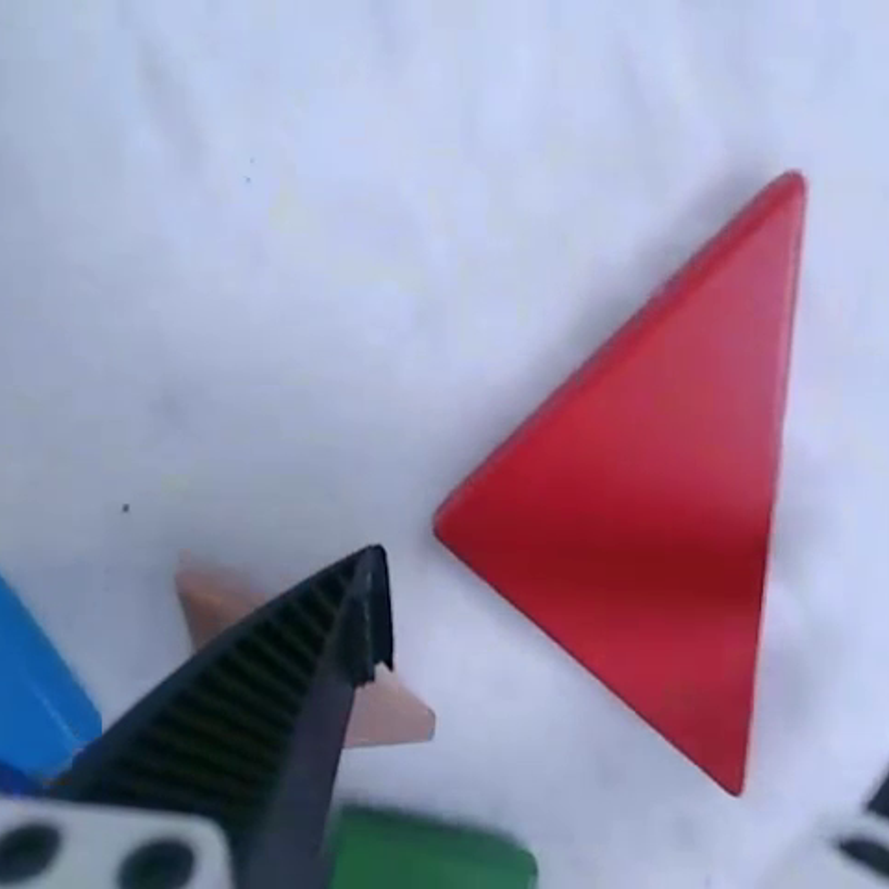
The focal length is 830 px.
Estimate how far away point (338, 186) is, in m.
0.114
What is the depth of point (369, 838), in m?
0.141
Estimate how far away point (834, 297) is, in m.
0.114
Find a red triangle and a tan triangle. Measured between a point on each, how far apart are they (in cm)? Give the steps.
Red triangle: at (619, 513), depth ≈ 11.5 cm
Tan triangle: at (388, 713), depth ≈ 14.3 cm
Offset in the image plane ≈ 5.0 cm
Depth offset = 14.3 - 11.5 = 2.8 cm
Distance = √(offset in the image plane² + depth offset²) = √(5.0² + 2.8²) = 5.7 cm
